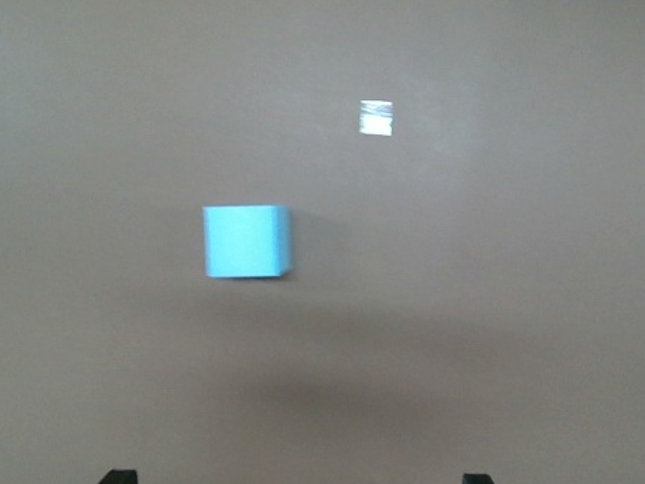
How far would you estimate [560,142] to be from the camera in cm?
49.1

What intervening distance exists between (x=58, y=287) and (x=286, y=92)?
296mm

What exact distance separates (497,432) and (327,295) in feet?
0.70

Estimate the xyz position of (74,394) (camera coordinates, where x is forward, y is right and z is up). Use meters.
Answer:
(0.558, -0.255, -0.156)

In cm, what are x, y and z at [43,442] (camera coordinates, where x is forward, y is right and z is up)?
(56.7, -29.3, -21.0)

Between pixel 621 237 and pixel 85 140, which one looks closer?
pixel 621 237

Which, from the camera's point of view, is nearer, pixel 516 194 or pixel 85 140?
pixel 516 194

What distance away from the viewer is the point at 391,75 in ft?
1.64

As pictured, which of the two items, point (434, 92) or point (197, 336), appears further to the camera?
point (197, 336)

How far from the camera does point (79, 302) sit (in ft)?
1.80

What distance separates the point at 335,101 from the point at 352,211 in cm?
10.1

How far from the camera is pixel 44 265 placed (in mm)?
549

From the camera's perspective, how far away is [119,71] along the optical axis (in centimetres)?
52.5

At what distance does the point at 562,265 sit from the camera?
1.641ft

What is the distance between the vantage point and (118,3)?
51.9cm

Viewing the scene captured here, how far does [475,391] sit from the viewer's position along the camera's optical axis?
0.52 m

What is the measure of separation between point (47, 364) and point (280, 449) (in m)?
0.25

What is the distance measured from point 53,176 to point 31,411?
0.24 meters

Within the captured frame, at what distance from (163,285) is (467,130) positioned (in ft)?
1.06

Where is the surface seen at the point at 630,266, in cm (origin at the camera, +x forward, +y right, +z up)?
(49.4, 28.4, -2.3)

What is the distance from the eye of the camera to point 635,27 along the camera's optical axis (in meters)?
0.48
